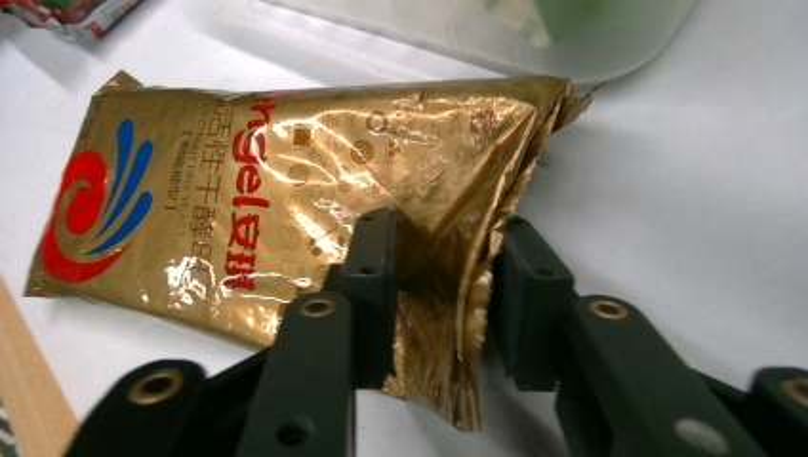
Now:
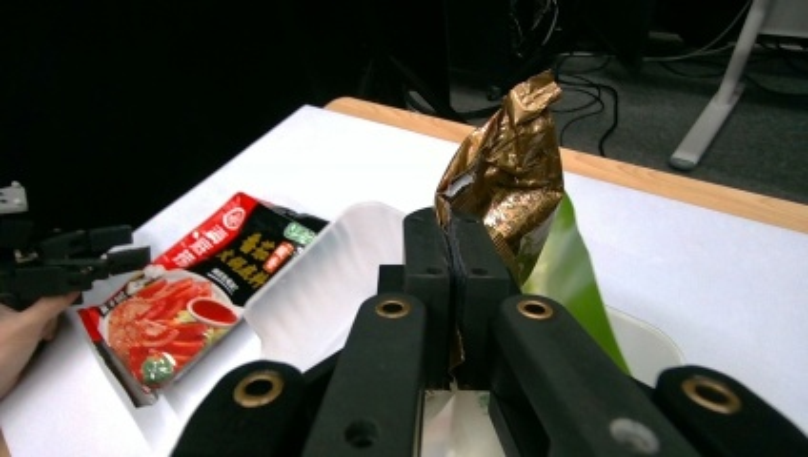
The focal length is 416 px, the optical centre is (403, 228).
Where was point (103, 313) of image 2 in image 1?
out of view
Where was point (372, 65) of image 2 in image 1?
out of view
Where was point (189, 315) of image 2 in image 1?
out of view
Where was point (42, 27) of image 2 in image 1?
out of view
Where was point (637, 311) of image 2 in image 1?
out of view
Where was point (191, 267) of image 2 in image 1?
out of view
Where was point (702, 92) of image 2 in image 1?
out of view
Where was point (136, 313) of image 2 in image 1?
out of view
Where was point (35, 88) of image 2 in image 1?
out of view
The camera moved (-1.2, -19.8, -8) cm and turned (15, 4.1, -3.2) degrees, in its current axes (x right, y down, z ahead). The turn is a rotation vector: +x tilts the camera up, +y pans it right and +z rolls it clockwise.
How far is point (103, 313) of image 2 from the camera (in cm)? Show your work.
In image 1: out of view, so can't triangulate
Depth: about 38.0 cm
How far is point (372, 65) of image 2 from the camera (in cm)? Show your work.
In image 1: out of view, so can't triangulate
Depth: about 155.0 cm
